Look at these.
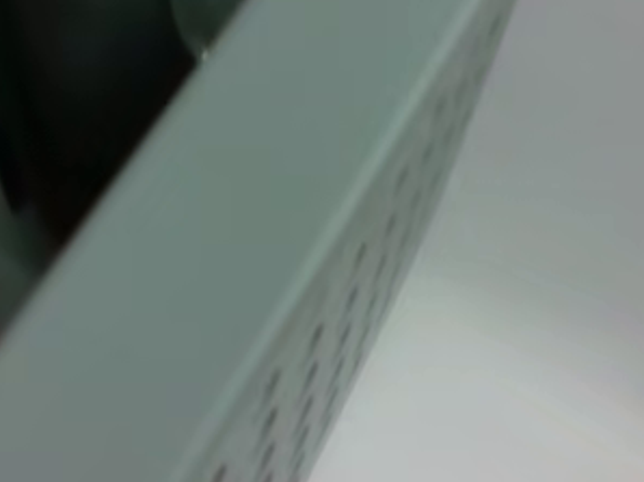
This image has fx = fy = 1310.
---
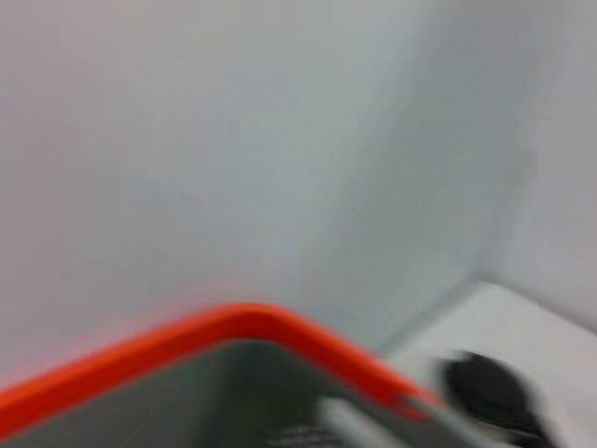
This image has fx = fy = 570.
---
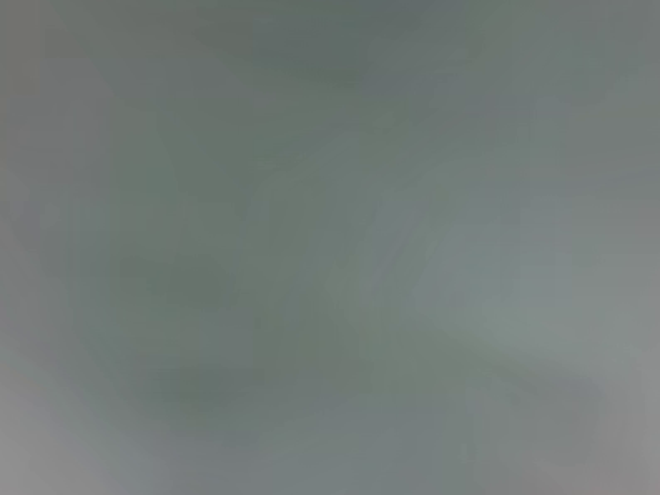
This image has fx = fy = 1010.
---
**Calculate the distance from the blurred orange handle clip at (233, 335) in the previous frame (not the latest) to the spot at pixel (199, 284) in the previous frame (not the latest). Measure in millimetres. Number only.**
46

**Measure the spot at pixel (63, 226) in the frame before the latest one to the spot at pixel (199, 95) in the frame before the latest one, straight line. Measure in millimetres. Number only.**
88

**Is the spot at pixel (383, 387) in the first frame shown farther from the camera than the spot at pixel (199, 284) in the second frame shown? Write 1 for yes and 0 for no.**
0

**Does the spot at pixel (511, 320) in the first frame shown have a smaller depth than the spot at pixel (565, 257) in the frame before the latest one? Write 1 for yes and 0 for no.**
1

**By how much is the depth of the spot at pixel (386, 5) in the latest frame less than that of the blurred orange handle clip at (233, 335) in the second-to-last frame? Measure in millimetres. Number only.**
131

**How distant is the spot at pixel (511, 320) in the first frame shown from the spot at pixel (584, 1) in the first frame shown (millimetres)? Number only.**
68

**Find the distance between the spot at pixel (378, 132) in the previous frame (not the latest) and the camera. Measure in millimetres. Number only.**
418

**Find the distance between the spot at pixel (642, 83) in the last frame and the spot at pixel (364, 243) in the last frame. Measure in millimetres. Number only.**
73

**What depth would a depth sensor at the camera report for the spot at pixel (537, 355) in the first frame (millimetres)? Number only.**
225

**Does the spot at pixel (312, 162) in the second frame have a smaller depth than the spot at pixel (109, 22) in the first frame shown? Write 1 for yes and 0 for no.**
0

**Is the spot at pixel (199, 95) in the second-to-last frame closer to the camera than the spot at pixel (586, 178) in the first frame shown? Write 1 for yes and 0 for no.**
0

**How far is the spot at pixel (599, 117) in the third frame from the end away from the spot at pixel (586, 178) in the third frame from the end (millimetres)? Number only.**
13

